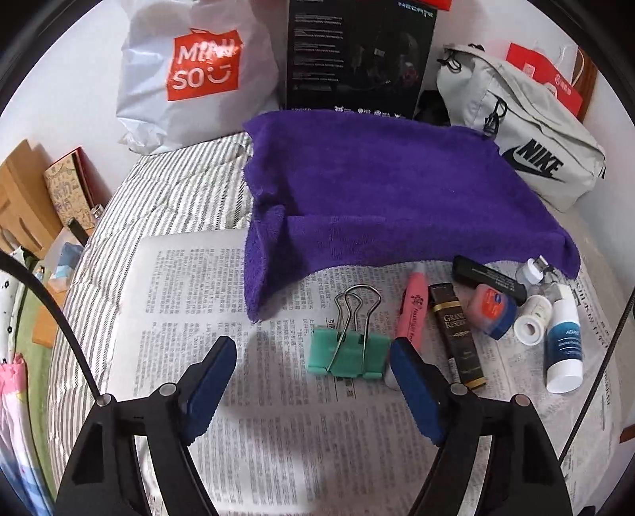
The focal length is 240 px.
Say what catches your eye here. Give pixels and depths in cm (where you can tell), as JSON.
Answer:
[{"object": "black tube", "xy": [488, 278], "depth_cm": 15.5}, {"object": "small white roll", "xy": [532, 320]}, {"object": "white-and-blue bottle", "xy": [563, 345]}, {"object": "blue-and-orange jar", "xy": [491, 307], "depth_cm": 13.2}, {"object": "pink highlighter", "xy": [413, 310], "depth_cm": 13.9}, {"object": "green binder clip", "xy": [347, 351], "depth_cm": 12.3}]

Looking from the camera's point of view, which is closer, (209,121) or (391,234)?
(391,234)

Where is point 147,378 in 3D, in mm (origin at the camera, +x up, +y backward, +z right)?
(-63, -114, -102)

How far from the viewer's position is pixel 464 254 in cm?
16.4

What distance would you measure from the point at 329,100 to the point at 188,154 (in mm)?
217

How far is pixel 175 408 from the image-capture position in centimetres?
6.1

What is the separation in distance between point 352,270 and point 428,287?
2.14 inches

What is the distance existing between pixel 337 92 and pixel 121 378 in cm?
41.1

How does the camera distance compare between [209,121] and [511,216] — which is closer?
[511,216]

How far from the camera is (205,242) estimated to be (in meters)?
0.172

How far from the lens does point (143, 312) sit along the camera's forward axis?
0.137 m

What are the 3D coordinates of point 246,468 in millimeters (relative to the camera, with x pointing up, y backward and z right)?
(-100, -93, -35)

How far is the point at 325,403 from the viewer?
0.118 meters

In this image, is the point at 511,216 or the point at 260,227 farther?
the point at 511,216

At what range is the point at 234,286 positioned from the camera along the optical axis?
6.06 inches

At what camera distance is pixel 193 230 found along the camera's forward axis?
0.185 meters

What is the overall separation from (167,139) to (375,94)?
1.011ft

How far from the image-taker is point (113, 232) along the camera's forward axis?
0.182 m
